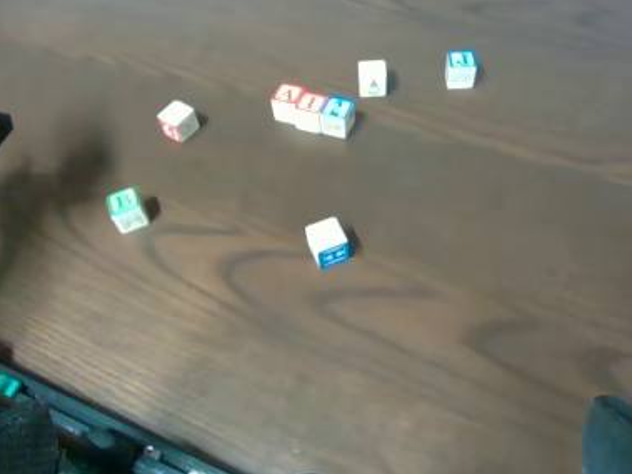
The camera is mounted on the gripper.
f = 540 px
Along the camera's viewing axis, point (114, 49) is 73 cm out.
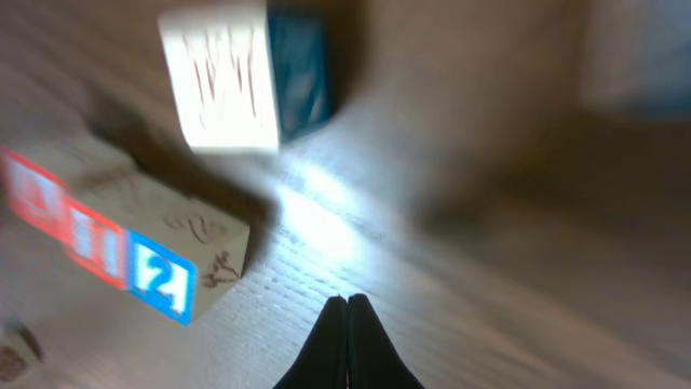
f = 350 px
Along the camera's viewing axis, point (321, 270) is 13 cm out.
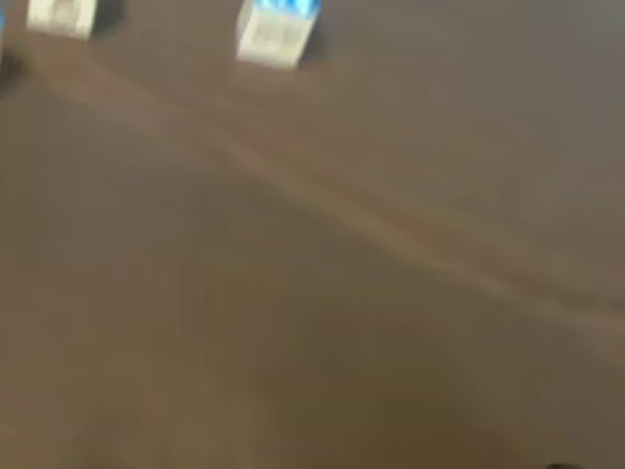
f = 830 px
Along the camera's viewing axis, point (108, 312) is 28 cm out.
